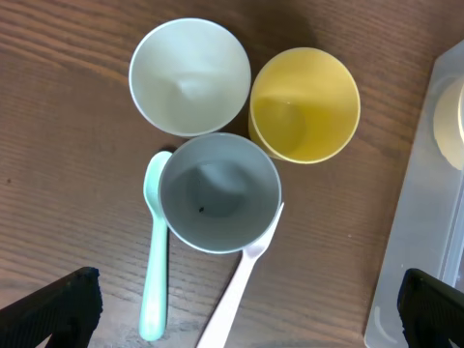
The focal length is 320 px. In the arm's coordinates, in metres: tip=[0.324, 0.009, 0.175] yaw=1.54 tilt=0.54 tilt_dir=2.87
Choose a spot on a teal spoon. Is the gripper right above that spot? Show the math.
Teal spoon: at (152, 322)
Going straight down, the gripper lands at: (218, 233)
Offset right in the image ≈ -0.052 m
Offset up in the image ≈ -0.082 m
Image right, in the arm's axes = (cos(yaw), sin(yaw)) = (cos(1.54), sin(1.54)) = (0.031, 1.000)
Image up, in the arm's axes = (-sin(yaw), cos(yaw)) = (-1.000, 0.031)
Move = offset right × image right + offset up × image up = -0.052 × (0.031, 1.000) + (-0.082) × (-1.000, 0.031) = (0.080, -0.055) m
Target = tip + move = (0.324, 0.009) + (0.080, -0.055) = (0.404, -0.046) m
Distance to move = √(0.080² + (-0.055)²) = 0.097 m
Lined up (within 0.02 m)? 0.097 ≥ 0.02, so no
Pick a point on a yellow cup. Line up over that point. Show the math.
Yellow cup: at (304, 97)
Going straight down, the gripper lands at: (218, 233)
Offset right in the image ≈ 0.076 m
Offset up in the image ≈ 0.112 m
Image right, in the arm's axes = (cos(yaw), sin(yaw)) = (cos(1.54), sin(1.54)) = (0.031, 1.000)
Image up, in the arm's axes = (-sin(yaw), cos(yaw)) = (-1.000, 0.031)
Move = offset right × image right + offset up × image up = 0.076 × (0.031, 1.000) + 0.112 × (-1.000, 0.031) = (-0.110, 0.079) m
Target = tip + move = (0.324, 0.009) + (-0.110, 0.079) = (0.214, 0.088) m
Distance to move = √((-0.110)² + 0.079²) = 0.135 m
Lined up before moving (within 0.02 m)? 0.135 ≥ 0.02, so no
